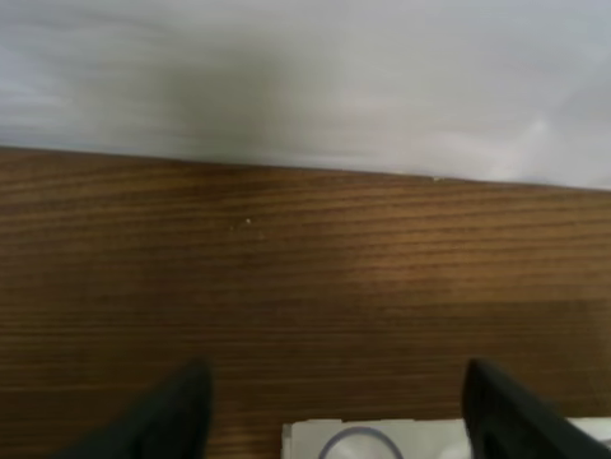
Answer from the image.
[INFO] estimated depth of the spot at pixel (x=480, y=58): 17.5 cm.
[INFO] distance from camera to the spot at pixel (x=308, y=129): 22.2 cm.
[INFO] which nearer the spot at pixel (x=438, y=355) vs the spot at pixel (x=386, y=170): The spot at pixel (x=438, y=355).
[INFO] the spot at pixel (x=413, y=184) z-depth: 25.2 cm.
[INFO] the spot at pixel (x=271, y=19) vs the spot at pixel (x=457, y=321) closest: The spot at pixel (x=271, y=19).
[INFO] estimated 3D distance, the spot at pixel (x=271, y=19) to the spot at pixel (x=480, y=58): 9.1 cm.
